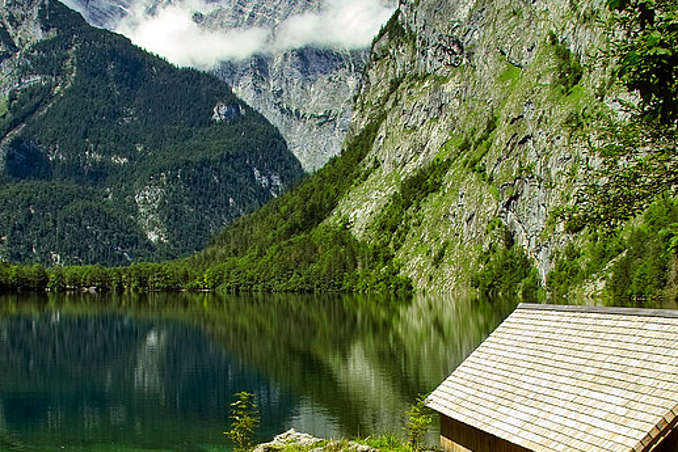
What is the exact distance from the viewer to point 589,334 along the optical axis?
85.2 feet

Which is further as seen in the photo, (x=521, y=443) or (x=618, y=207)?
(x=521, y=443)

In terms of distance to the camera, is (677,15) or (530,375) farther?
(530,375)

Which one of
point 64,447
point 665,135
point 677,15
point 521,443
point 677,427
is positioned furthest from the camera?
point 64,447

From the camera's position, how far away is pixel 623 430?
67.2 ft

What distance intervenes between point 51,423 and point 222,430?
33.9ft

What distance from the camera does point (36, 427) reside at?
46.1 meters

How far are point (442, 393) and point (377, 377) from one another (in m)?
31.6

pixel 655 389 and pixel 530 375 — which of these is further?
pixel 530 375

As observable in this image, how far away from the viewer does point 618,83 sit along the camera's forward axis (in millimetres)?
14674

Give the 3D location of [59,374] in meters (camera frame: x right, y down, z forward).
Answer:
(-23.75, 12.58, 70.01)

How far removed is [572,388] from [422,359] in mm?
48410

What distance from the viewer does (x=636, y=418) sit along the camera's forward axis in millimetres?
20459

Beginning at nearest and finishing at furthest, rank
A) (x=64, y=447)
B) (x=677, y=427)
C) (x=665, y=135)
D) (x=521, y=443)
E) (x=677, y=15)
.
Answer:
(x=677, y=15), (x=665, y=135), (x=677, y=427), (x=521, y=443), (x=64, y=447)

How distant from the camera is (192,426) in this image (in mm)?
46843

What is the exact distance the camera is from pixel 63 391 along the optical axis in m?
60.3

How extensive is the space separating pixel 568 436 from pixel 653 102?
11.7 m

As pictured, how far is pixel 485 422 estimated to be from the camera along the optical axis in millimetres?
26977

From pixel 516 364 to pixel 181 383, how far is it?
132 ft

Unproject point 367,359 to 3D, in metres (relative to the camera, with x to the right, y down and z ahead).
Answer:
(2.45, 11.74, 74.29)

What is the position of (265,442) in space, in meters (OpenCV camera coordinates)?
(-3.57, 10.50, 40.51)

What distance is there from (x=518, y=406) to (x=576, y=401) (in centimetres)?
287

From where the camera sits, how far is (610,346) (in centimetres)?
2446
